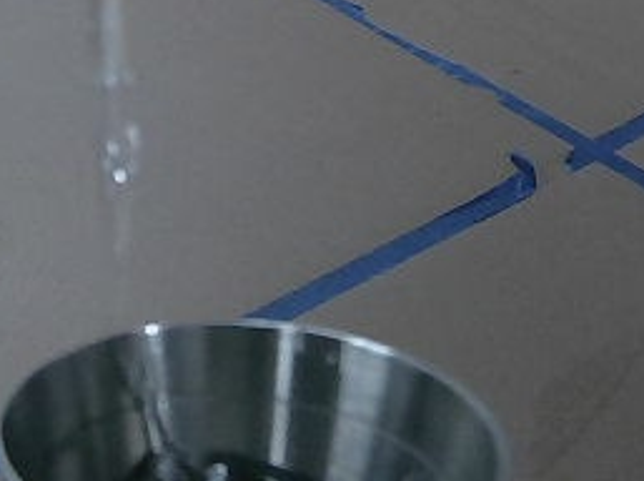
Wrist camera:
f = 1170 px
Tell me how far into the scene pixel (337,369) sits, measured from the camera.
14.6 cm
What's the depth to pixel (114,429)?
14.2 cm
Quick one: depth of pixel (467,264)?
42.0 cm
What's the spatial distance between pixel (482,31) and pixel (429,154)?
11.1 cm
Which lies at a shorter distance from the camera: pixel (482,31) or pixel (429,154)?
pixel (429,154)
